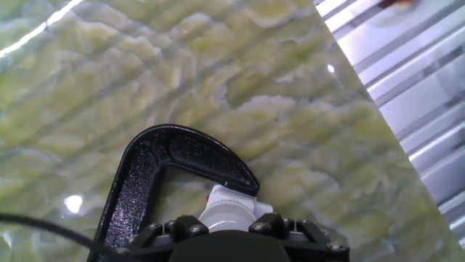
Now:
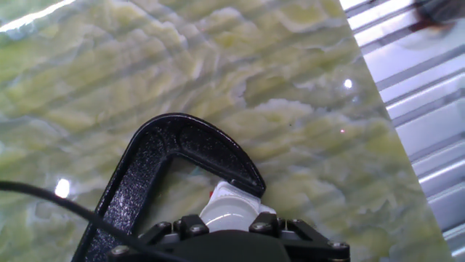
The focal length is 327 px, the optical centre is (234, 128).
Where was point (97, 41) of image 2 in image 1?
[75, 65]
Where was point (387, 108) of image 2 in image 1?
[368, 89]
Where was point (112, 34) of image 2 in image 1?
[88, 56]
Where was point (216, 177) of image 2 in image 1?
[210, 182]
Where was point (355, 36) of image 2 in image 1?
[326, 22]
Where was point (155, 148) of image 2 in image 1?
[146, 161]
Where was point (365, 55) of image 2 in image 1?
[338, 40]
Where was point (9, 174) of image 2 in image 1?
[11, 205]
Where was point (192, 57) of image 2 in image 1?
[170, 66]
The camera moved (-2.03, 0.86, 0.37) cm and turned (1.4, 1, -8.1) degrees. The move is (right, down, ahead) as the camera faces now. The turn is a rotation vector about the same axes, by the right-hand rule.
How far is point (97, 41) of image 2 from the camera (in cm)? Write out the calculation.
Same point in image 1: (75, 65)
Lens distortion: small
Without the rotation = (75, 65) rotated by (-1.4, -1, 8.1) degrees = (79, 51)
Parallax in x = 79 - 97 = -18 px
Pixels from centre = 79 - 234 = -155 px
Depth = (focal length * move right - pixels from centre * move ahead) / parallax = (327 * (-2.03) - (-155) * 0.37) / (-18) = (-663.81 - (-57.35)) / (-18) = -606.46 / (-18) = 33.7 cm
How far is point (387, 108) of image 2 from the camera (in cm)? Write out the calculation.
Same point in image 1: (368, 89)
Lens distortion: small
Without the rotation = (368, 89) rotated by (-1.4, -1, 8.1) degrees = (365, 116)
Parallax in x = 365 - 387 = -22 px
Pixels from centre = 365 - 234 = 131 px
Depth = (focal length * move right - pixels from centre * move ahead) / parallax = (327 * (-2.03) - 131 * 0.37) / (-22) = (-663.81 - 48.47) / (-22) = -712.28 / (-22) = 32.4 cm
